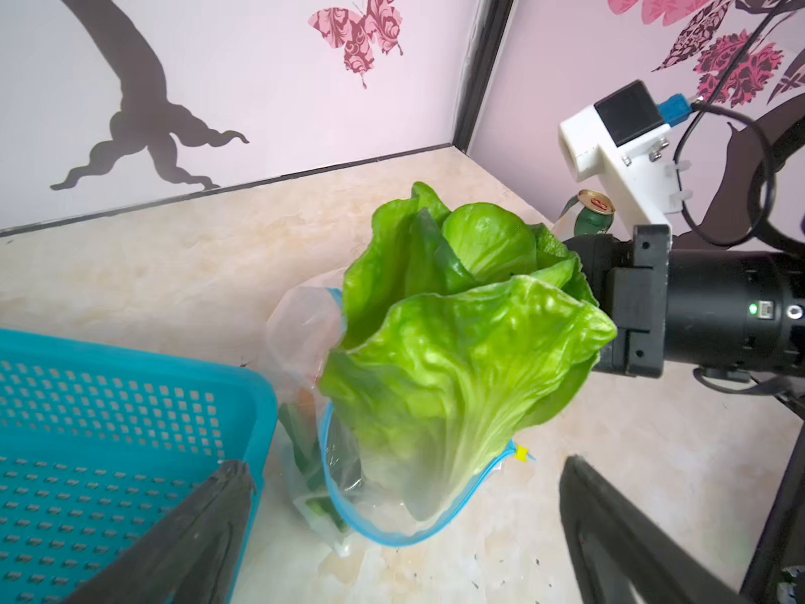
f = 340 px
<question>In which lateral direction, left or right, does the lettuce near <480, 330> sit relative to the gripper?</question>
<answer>Right</answer>
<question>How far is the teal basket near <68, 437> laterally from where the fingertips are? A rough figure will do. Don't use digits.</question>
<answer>Left: twenty-seven centimetres</answer>
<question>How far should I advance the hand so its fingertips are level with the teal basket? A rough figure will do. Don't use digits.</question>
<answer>Fourteen centimetres</answer>
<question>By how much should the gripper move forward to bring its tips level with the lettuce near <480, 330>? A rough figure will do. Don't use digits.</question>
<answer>Four centimetres</answer>
